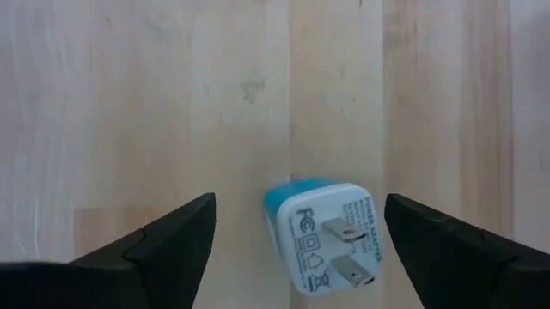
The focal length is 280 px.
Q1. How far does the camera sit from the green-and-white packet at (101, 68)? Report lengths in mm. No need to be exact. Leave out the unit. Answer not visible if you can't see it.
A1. not visible

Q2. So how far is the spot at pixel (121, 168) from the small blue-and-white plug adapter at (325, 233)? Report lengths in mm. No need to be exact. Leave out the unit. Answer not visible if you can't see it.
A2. 89

